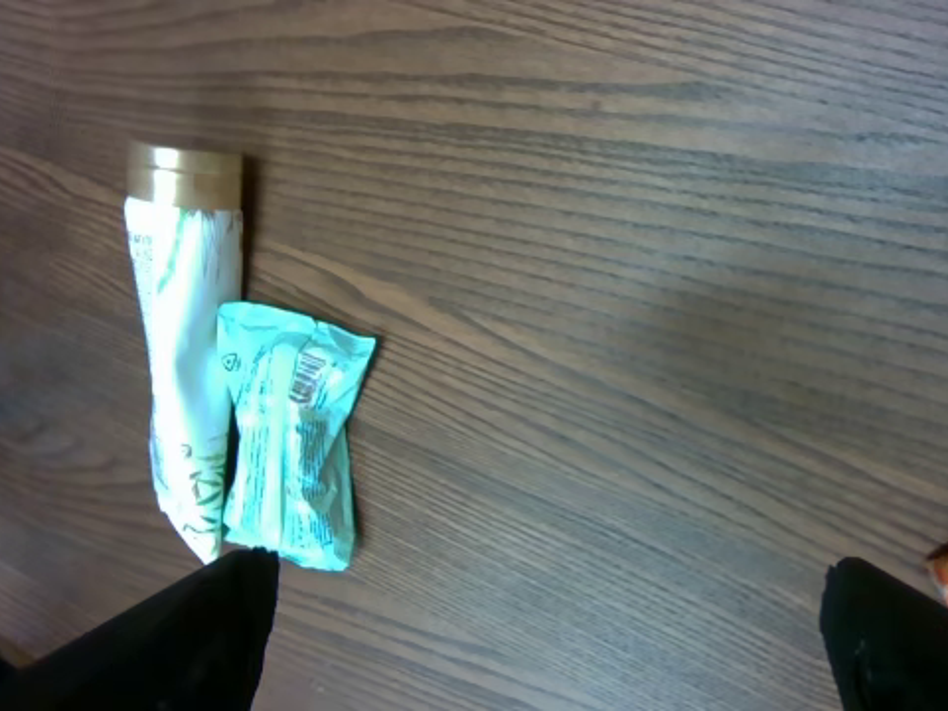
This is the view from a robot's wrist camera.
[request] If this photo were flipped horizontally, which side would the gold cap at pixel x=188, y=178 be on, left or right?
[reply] right
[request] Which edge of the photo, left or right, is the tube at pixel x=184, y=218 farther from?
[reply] right
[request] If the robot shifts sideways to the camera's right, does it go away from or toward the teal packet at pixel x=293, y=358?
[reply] away from
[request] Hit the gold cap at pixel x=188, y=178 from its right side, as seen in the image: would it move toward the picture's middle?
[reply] no
